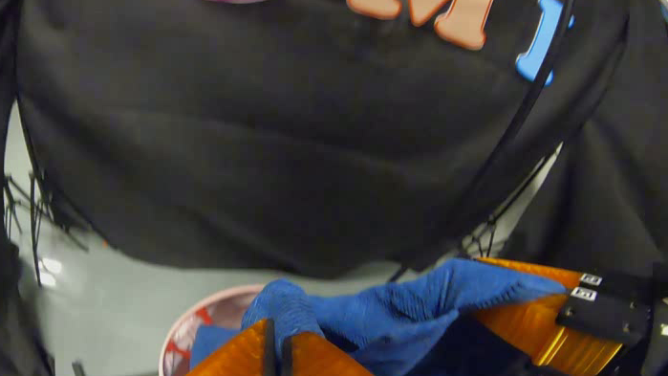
[request] Is it the grey floor located at (106, 318) or the point at (83, 39) that's farther from the camera?
(a) the grey floor located at (106, 318) (b) the point at (83, 39)
[reply] (a)
[request] Camera distance of the point at (315, 98)?
(a) 91.5 centimeters (b) 57.4 centimeters
[reply] (b)
[request] In the actual world, the point at (102, 269) is how far from the grey floor located at (106, 318)?
(a) 66.7 centimeters (b) 36.7 centimeters (c) 20.2 centimeters
[reply] (c)
[request] Which one is closer up, the point at (102, 269) or the point at (355, 137)?
(a) the point at (355, 137) (b) the point at (102, 269)
[reply] (a)
